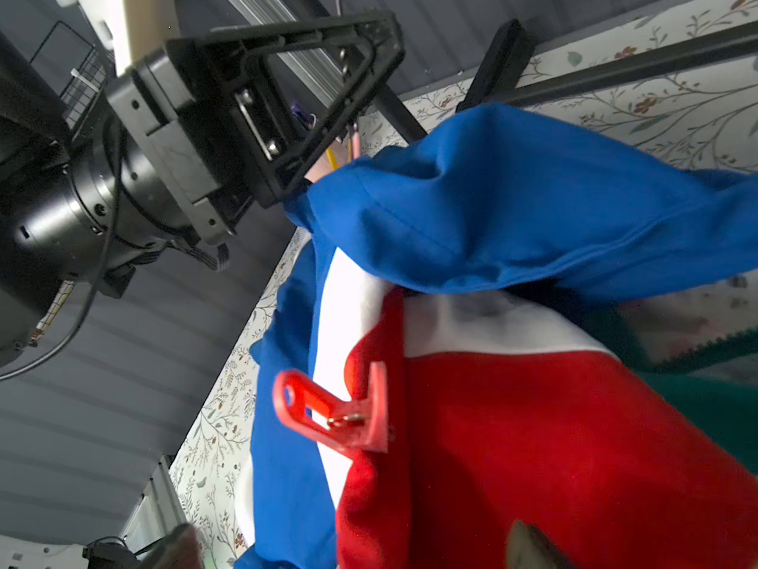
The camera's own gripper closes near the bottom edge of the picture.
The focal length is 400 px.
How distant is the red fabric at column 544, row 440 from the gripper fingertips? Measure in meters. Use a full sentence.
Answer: Distance from the claw tips to the red fabric at column 544, row 440 is estimated at 0.06 meters.
